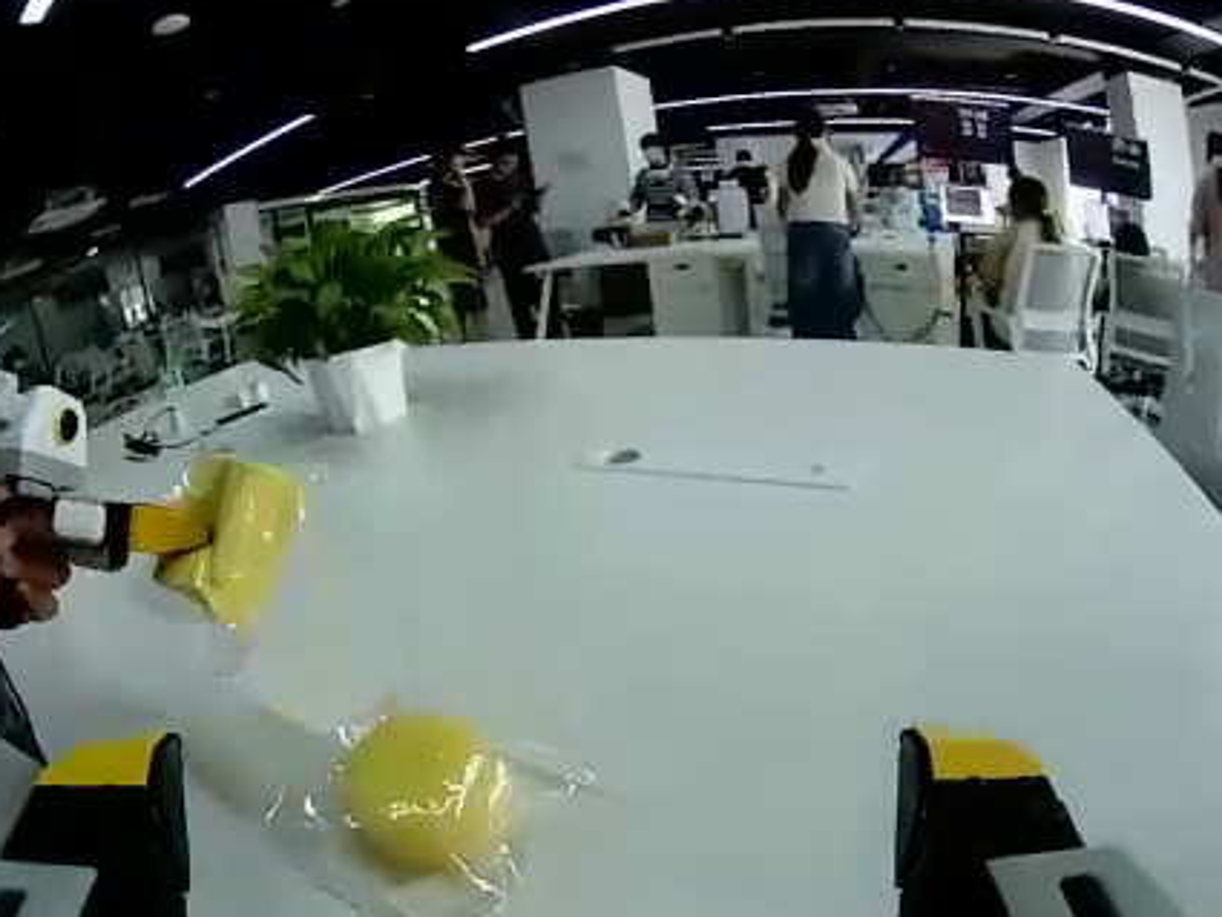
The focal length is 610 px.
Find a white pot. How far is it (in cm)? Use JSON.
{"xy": [357, 380], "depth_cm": 86.5}
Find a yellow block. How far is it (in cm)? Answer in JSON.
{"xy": [245, 536], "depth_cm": 28.6}
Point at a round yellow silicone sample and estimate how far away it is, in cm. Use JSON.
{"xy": [426, 791], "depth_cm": 24.6}
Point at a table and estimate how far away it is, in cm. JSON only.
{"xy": [823, 630], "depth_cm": 36.5}
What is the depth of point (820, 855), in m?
0.21
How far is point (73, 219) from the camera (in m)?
4.38
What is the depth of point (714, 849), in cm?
23.2
